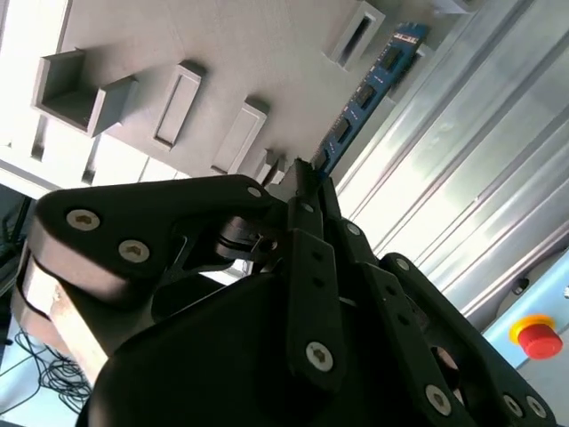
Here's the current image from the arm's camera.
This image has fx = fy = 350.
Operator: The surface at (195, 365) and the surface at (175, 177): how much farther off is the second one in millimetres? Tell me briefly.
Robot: by 215 millimetres
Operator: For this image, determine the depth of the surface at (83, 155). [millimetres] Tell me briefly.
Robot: 268 millimetres or so.
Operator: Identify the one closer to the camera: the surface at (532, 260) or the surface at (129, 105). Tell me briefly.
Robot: Going with the surface at (129, 105).
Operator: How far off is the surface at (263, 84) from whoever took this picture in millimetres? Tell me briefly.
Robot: Depth: 232 millimetres.
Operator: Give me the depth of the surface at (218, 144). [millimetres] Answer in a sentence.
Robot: The surface at (218, 144) sits about 252 millimetres away.
